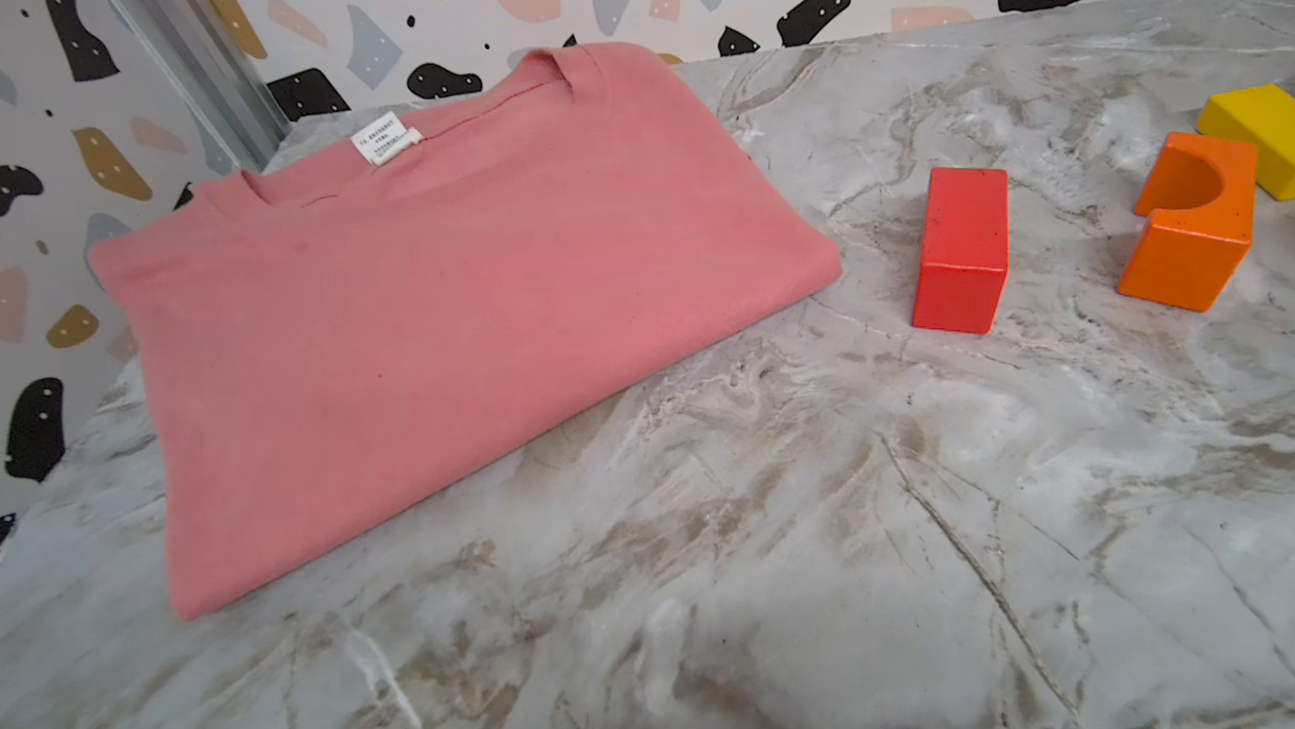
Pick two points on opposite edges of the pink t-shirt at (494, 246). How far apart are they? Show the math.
True size ≈ 26.8 cm
Endpoints: (156, 426), (721, 126)
Size in the image = √((721 − 156)² + (426 − 126)²) = 640 px
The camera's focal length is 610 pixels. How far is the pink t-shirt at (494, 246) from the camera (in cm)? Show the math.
Distance = focal length × true size ÷ size in the image = 610 × 26.8 ÷ 640 = 25.5 cm
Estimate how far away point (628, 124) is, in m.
0.306
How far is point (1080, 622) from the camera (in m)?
0.164
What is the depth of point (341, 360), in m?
0.247
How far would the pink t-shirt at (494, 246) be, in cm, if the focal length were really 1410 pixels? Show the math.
Distance = focal length × true size ÷ size in the image = 1410 × 26.8 ÷ 640 = 59.0 cm
